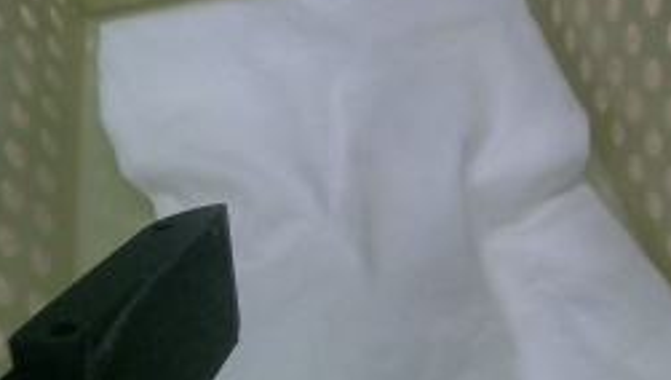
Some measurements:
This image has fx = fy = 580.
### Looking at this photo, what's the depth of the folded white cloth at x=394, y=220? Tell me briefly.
I'd estimate 17.8 cm.

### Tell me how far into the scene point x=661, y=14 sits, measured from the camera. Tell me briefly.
Roughly 15.6 cm.

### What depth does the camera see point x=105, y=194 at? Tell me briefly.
It's 22.9 cm away.

